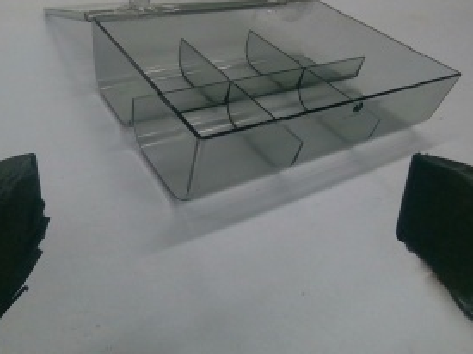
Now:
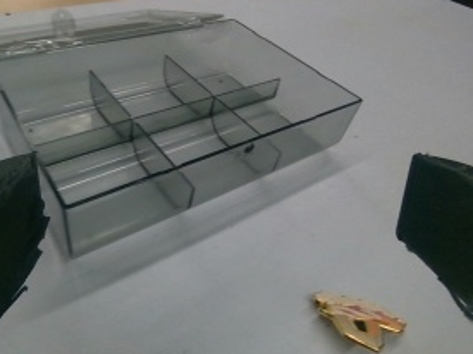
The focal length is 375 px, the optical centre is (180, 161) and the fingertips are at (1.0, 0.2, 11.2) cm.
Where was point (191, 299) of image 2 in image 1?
[301, 248]
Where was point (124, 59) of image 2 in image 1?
[212, 31]
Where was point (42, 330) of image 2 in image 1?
[162, 263]
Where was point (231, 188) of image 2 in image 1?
[324, 153]
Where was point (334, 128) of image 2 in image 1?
[429, 101]
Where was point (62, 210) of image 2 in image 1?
[196, 141]
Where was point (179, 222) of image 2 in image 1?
[279, 180]
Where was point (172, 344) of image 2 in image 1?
[289, 285]
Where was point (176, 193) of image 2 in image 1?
[275, 151]
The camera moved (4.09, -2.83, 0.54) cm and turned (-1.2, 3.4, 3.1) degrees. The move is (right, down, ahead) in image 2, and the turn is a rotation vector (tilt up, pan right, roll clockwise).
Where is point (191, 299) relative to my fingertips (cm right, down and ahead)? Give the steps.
In image 1: (301, 248)
Lens distortion: small
Without the rotation = (301, 248) rotated by (1.2, -3.4, -3.1) degrees = (281, 232)
Parallax in x = 281 - 191 = 90 px
Pixels from centre = 281 - 180 = 101 px
Depth = (focal length * move right - pixels from centre * move ahead) / parallax = (375 * 4.09 - 101 * 0.54) / 90 = (1533.75 - 54.54) / 90 = 1479.21 / 90 = 16.4 cm
Right of the camera = (x - centre x) * depth / focal length = (191 - 180) * 16.4 / 375 = 0.5 cm
Down from the camera = (y - centre y) * depth / focal length = (299 - 161) * 16.4 / 375 = 6.0 cm
From the fingertips = (right, down, depth) - fingertips = (0.5, 6.0, 16.4) - (1.0, 0.2, 11.2) = (-0.5, 5.8, 5.2) cm
Between the fingers? no
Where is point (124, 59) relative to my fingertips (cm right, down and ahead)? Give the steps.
In image 1: (212, 31)
Lens distortion: small
Without the rotation = (212, 31) rotated by (1.2, -3.4, -3.1) degrees = (183, 22)
Parallax in x = 183 - 124 = 59 px
Pixels from centre = 183 - 180 = 3 px
Depth = (focal length * move right - pixels from centre * move ahead) / parallax = (375 * 4.09 - 3 * 0.54) / 59 = (1533.75 - 1.62) / 59 = 1532.13 / 59 = 26.0 cm
Right of the camera = (x - centre x) * depth / focal length = (124 - 180) * 26.0 / 375 = -3.9 cm
Down from the camera = (y - centre y) * depth / focal length = (59 - 161) * 26.0 / 375 = -7.1 cm
From the fingertips = (right, down, depth) - fingertips = (-3.9, -7.1, 26.0) - (1.0, 0.2, 11.2) = (-4.9, -7.3, 14.8) cm
Between the fingers? no
